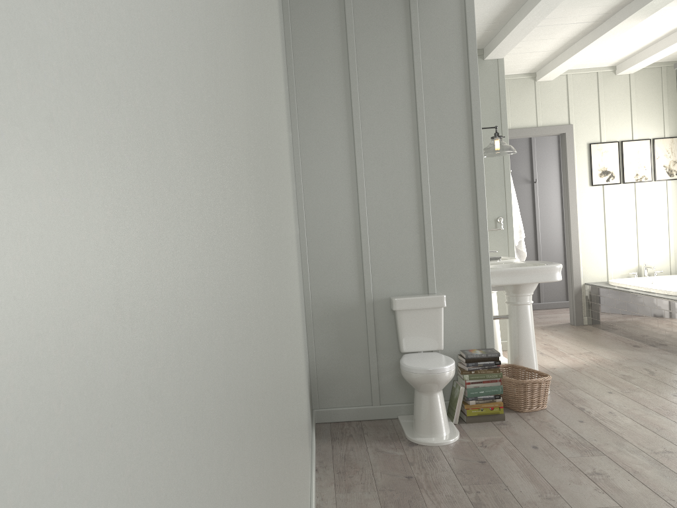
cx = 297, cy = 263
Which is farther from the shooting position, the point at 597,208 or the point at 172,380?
the point at 597,208

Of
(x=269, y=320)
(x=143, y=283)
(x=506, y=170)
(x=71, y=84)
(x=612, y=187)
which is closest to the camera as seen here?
(x=71, y=84)

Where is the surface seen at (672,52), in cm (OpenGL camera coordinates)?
(356, 200, -556)

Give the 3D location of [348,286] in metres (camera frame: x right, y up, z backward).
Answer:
(0.33, -0.15, -3.71)

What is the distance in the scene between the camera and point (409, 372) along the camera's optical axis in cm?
328

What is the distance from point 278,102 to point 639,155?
5.57 m

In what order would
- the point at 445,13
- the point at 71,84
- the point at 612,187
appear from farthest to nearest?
the point at 612,187 → the point at 445,13 → the point at 71,84

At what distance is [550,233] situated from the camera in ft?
25.3

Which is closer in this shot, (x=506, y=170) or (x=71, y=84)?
(x=71, y=84)

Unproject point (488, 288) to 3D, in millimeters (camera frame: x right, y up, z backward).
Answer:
(1199, -157, -3675)

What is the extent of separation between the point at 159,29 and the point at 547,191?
8.02 meters

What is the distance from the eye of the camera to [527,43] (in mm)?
5256

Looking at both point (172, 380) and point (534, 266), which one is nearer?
point (172, 380)

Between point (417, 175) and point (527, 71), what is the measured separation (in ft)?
11.3

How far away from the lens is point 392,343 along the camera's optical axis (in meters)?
3.72

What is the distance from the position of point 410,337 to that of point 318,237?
0.85 metres

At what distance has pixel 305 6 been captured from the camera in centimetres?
364

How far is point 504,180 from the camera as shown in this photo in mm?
5389

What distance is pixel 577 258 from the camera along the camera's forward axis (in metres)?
6.39

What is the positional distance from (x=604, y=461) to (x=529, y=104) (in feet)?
14.8

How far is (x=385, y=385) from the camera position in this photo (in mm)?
3737

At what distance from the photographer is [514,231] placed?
5.44 m

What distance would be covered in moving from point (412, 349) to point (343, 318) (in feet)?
1.55
